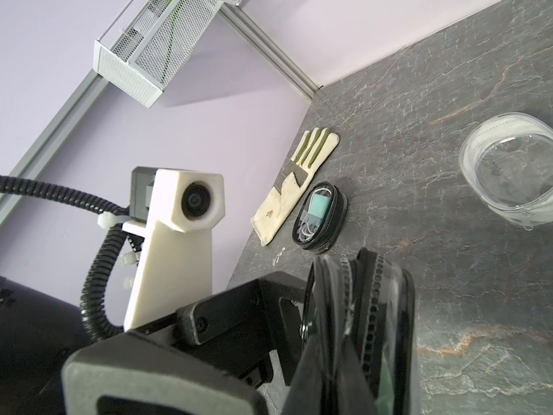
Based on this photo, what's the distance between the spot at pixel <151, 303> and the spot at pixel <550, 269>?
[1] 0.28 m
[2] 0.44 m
1
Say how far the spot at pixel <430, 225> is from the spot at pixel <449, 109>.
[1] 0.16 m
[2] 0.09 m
1
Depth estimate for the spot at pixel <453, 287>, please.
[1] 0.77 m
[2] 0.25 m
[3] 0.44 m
2
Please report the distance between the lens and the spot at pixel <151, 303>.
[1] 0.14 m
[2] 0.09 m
1
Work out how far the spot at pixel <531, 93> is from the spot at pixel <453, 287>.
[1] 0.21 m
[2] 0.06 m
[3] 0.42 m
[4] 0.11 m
1
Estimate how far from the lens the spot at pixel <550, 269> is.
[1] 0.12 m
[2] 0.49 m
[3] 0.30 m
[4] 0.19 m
4
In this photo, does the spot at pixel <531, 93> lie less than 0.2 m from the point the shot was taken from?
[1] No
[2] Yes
1
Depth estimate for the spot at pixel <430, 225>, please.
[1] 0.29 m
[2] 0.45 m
1
